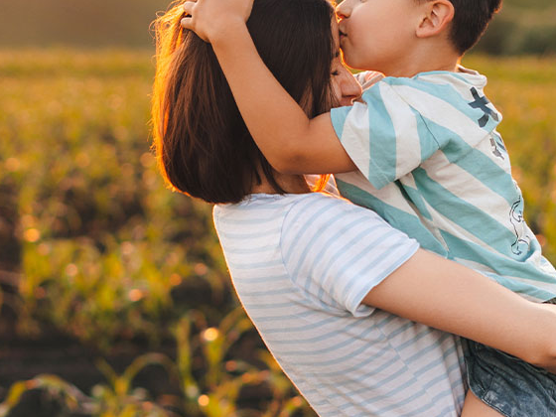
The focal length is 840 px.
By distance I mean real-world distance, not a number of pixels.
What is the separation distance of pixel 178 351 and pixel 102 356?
0.37m

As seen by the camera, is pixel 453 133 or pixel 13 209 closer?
pixel 453 133

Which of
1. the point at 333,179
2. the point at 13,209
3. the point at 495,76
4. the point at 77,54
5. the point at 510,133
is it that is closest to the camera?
the point at 333,179

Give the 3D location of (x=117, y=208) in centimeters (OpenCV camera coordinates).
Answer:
(-118, 0, 612)

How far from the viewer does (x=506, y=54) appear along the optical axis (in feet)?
115

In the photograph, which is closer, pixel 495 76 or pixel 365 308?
pixel 365 308

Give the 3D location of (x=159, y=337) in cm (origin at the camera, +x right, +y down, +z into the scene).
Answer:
(-61, 66, 429)

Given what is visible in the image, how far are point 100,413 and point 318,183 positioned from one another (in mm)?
2130

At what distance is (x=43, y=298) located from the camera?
4.70 meters

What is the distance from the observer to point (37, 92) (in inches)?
459

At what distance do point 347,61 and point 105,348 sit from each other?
119 inches

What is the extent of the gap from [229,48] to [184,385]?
272 cm

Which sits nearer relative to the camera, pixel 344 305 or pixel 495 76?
pixel 344 305

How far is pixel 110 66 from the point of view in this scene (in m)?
16.8

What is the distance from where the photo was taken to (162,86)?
1.38m

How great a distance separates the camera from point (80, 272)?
4.43m

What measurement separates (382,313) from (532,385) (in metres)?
0.30

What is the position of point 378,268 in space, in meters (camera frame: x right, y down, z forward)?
(0.15, 0.09, 1.22)

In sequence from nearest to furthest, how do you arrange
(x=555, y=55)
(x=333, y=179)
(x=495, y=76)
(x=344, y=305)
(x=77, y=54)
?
(x=344, y=305) < (x=333, y=179) < (x=495, y=76) < (x=77, y=54) < (x=555, y=55)

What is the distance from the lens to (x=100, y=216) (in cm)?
609

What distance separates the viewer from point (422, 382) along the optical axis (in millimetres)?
1384

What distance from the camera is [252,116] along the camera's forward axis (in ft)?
4.08

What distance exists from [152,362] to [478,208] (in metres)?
3.00
